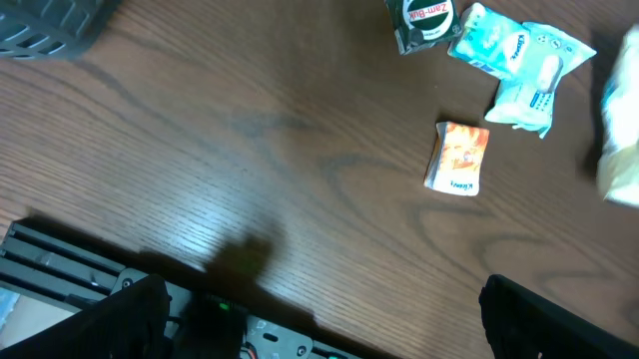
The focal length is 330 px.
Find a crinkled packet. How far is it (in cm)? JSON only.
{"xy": [462, 140], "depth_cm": 33.6}
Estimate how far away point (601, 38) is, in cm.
39.4
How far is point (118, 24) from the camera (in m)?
0.305
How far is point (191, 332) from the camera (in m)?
0.305
